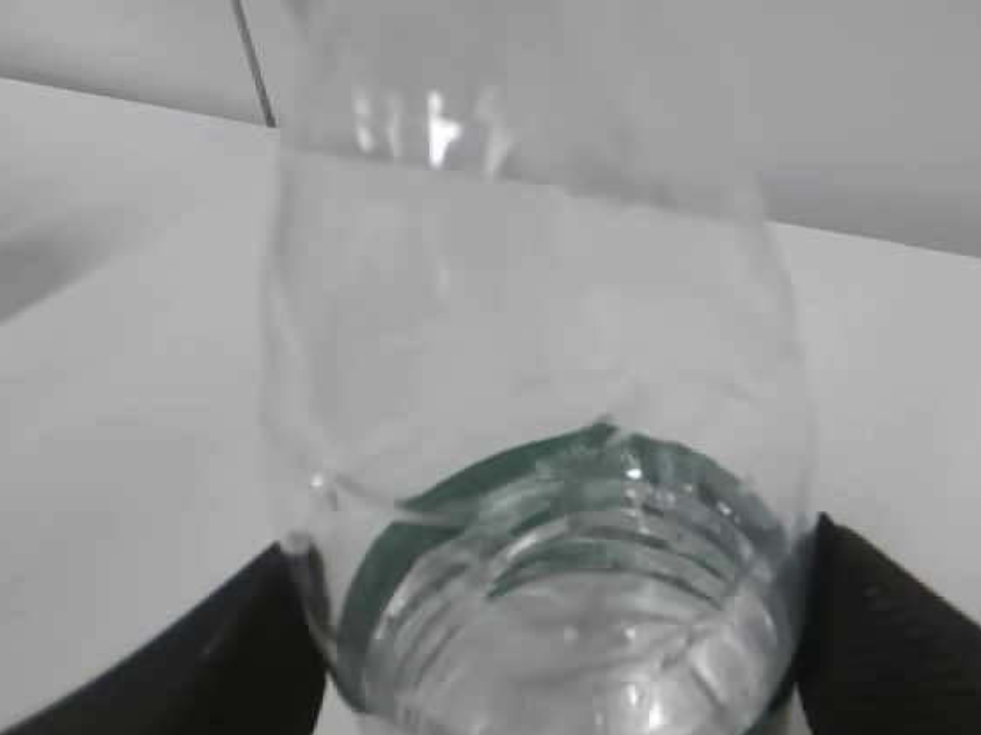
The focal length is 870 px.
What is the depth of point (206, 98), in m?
0.54
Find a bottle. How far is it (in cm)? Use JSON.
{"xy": [538, 160], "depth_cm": 39.3}
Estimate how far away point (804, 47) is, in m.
0.34
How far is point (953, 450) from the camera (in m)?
0.24
